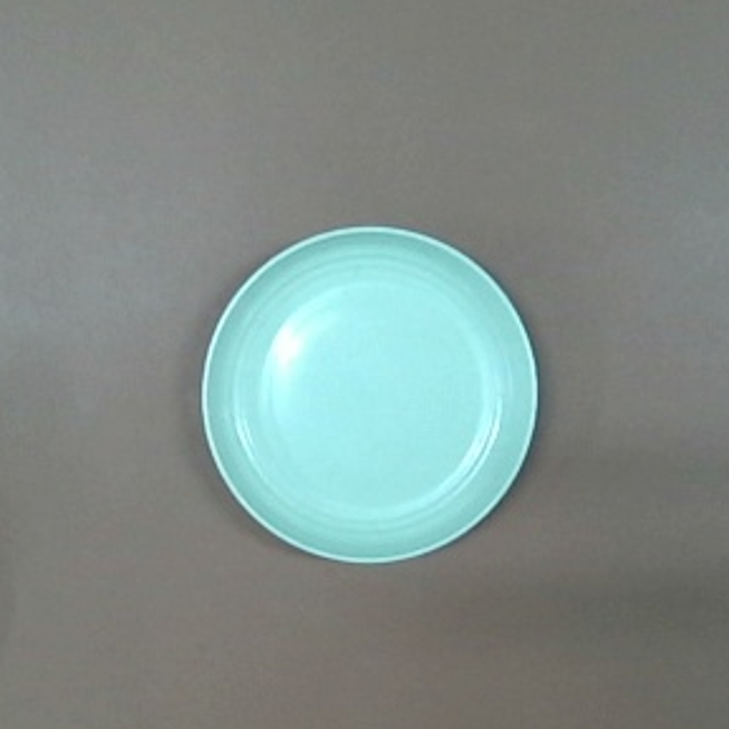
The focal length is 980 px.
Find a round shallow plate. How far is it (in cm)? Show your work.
Location: (367, 382)
Edge pixels: (203, 394), (536, 394)
Span in pixels = 536 − 203 = 333 px
Real span ≈ 19.8 cm
Depth = focal length × real span / span in pixels = 980 × 19.8 / 333 = 58.3 cm
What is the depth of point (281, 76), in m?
0.577
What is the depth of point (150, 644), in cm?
63.4
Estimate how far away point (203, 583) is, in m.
0.626
